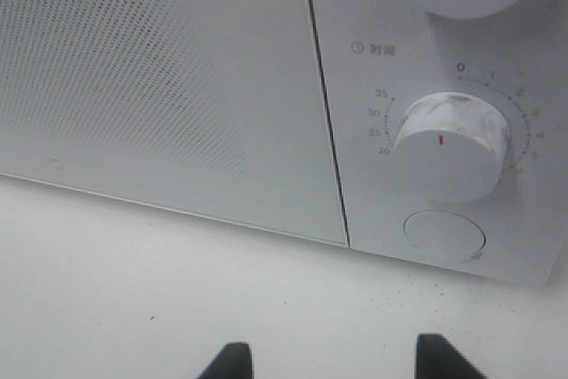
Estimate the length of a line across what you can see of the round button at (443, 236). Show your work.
True size ≈ 3.5 cm
Edge pixels: (403, 225), (482, 248)
Size in pixels = √((482 − 403)² + (248 − 225)²) = 82 px
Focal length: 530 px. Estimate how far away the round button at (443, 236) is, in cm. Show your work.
Depth = focal length × true size ÷ size in pixels = 530 × 3.5 ÷ 82 = 22.6 cm
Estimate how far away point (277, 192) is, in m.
0.243
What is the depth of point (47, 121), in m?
0.257
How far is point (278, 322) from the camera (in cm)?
26.7
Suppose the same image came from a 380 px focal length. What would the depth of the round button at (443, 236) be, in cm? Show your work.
Depth = focal length × true size ÷ size in pixels = 380 × 3.5 ÷ 82 = 16.2 cm
